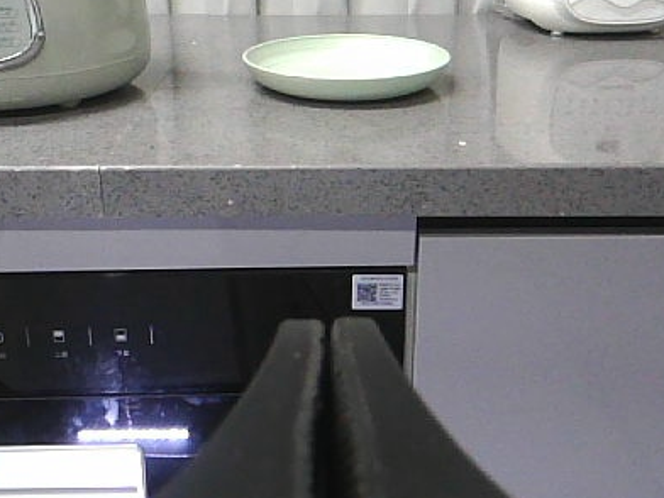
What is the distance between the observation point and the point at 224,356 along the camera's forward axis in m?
0.712

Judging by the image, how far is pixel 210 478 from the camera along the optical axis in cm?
8.1

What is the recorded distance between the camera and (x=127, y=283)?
0.681 metres

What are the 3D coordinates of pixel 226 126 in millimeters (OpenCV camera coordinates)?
(-86, -100, 679)

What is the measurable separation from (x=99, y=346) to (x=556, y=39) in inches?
25.70

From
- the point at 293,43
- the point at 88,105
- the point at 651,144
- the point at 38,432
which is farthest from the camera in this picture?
the point at 293,43

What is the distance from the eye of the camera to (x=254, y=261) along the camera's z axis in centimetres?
67.3

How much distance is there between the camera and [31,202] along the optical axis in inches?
24.92

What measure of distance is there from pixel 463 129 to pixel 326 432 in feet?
1.946

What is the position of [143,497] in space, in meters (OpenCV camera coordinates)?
(-0.159, 0.208, 0.737)

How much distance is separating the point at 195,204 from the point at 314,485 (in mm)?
564

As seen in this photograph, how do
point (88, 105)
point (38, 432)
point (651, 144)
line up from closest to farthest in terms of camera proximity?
point (651, 144), point (38, 432), point (88, 105)

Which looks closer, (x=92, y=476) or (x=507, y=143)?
(x=507, y=143)

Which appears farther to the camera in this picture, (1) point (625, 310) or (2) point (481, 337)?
(2) point (481, 337)

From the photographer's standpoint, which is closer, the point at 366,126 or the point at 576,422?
the point at 366,126

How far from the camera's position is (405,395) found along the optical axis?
9.6 cm

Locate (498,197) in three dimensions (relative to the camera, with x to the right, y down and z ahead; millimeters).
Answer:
(121, -38, 612)

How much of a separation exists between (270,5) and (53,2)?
56.6 cm

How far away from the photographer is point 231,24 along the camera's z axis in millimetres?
1104

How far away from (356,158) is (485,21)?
0.579 m

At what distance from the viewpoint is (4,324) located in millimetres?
660

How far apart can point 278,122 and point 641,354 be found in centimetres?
34.2

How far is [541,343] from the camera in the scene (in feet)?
2.343
